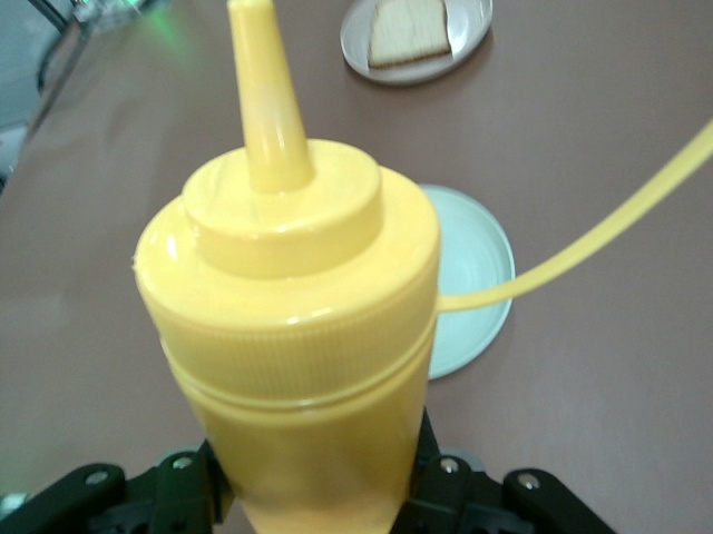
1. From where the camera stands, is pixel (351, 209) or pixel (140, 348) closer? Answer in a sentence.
Pretty sure it's pixel (351, 209).
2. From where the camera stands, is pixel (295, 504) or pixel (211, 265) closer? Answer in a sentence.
Pretty sure it's pixel (211, 265).
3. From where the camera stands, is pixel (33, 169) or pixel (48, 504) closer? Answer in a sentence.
Pretty sure it's pixel (48, 504).
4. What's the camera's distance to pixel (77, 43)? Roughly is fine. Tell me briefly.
Maybe 0.87 m.
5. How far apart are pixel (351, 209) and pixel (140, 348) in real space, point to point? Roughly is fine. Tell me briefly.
About 0.51 m apart.
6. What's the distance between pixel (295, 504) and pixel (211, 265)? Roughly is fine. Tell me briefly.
approx 0.06 m
